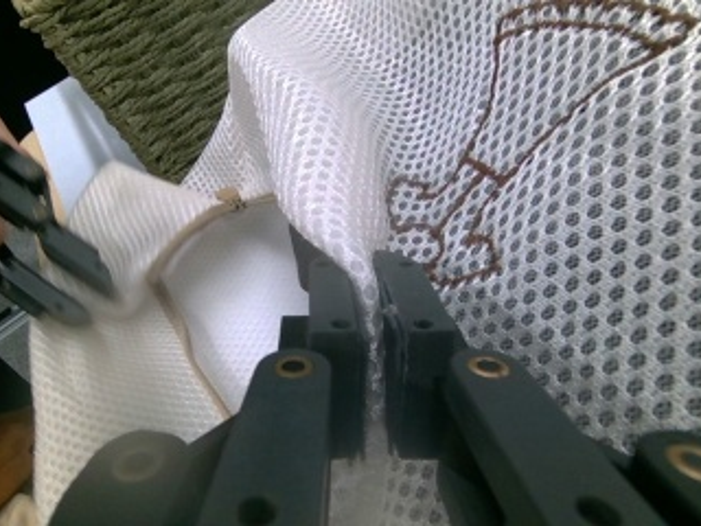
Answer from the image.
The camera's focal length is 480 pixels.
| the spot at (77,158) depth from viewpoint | 0.36 metres. |
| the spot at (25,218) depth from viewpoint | 0.21 metres. |
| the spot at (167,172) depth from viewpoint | 0.29 metres. |
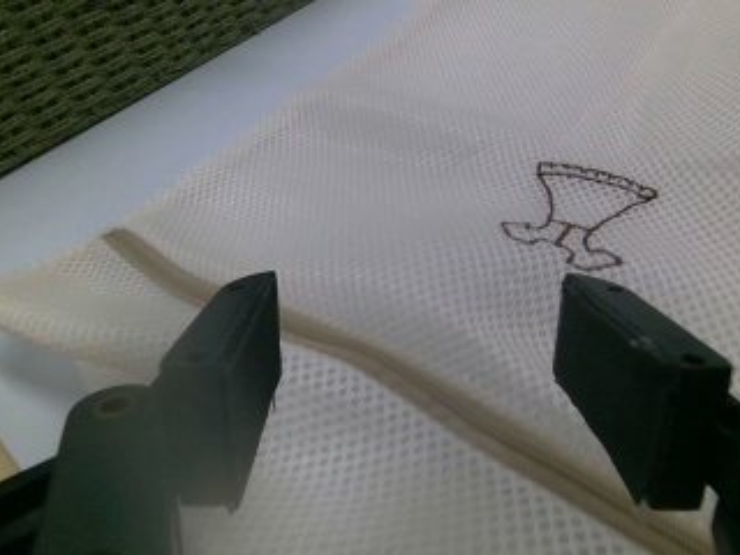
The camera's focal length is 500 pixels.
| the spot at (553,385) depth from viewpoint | 0.15 metres. |
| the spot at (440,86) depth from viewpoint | 0.30 metres. |
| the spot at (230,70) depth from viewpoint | 0.37 metres. |
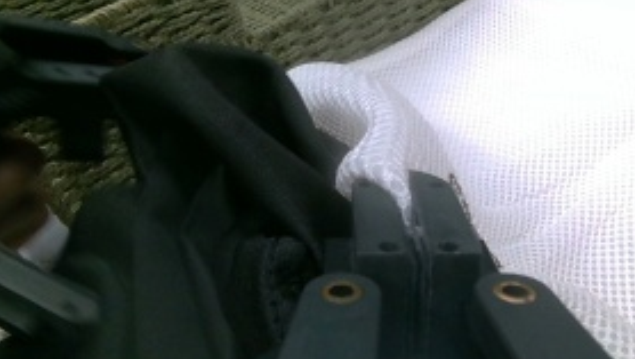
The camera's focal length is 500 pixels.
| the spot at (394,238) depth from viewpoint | 0.08 metres. |
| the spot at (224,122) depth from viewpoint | 0.13 metres. |
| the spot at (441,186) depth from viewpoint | 0.11 metres. |
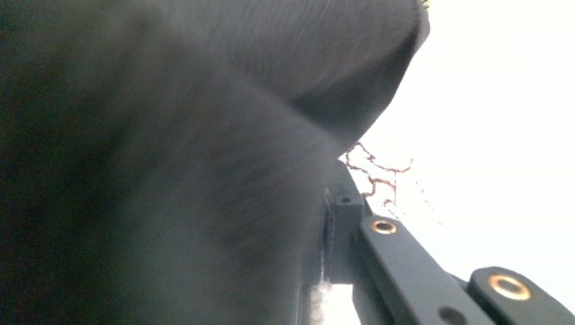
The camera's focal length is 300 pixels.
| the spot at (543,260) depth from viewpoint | 0.16 metres. |
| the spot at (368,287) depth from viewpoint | 0.07 metres. |
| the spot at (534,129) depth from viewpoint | 0.22 metres. |
